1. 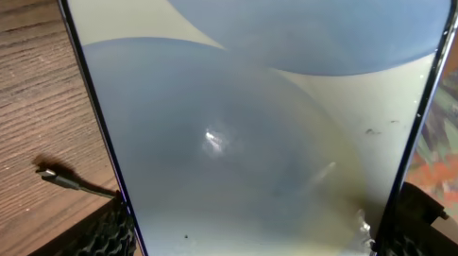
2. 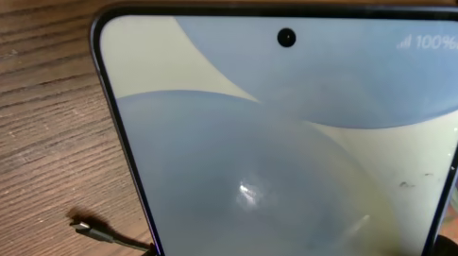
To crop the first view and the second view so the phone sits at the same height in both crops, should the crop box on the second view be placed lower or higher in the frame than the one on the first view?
Lower
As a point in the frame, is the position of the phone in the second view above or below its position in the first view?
Below
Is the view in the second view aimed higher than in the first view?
Yes
